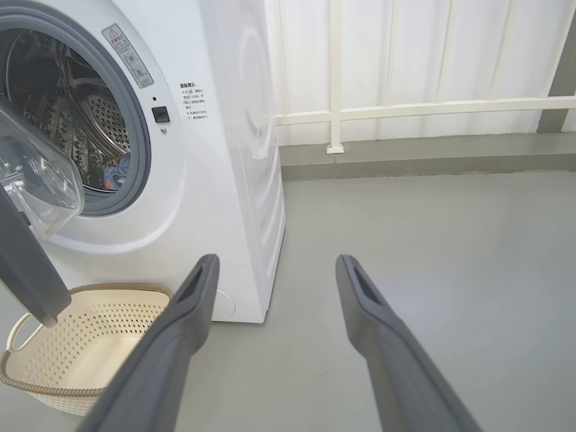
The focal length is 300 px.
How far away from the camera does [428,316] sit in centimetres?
58.5

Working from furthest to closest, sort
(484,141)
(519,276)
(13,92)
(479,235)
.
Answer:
(484,141) > (479,235) > (519,276) > (13,92)

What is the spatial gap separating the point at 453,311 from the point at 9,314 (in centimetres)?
106.5

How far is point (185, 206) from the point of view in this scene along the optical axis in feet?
1.471

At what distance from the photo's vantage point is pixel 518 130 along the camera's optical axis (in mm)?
1200

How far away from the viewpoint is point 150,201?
1.549 feet

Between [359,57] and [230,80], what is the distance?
829 millimetres

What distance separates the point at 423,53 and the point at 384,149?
353 millimetres

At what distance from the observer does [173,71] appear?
0.346 meters

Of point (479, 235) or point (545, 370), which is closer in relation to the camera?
point (545, 370)

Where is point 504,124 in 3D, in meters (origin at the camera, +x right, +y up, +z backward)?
(0.862, 0.364, -1.193)

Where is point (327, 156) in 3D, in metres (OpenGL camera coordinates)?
(0.159, 0.231, -1.169)

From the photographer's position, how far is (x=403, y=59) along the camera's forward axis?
1057 mm

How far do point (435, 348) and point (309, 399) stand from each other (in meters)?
0.239

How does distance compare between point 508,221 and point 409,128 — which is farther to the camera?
point 409,128

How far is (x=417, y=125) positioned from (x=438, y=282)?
791mm

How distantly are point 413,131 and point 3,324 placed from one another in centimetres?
149.6

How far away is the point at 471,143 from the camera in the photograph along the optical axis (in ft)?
3.794

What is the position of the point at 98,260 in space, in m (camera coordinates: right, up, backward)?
(-0.364, -0.086, -0.537)

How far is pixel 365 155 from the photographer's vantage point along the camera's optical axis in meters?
1.164

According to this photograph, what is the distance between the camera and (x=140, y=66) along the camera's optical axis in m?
0.359

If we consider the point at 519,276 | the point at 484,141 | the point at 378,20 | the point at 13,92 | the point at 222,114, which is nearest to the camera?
the point at 222,114

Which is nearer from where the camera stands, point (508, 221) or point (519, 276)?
point (519, 276)
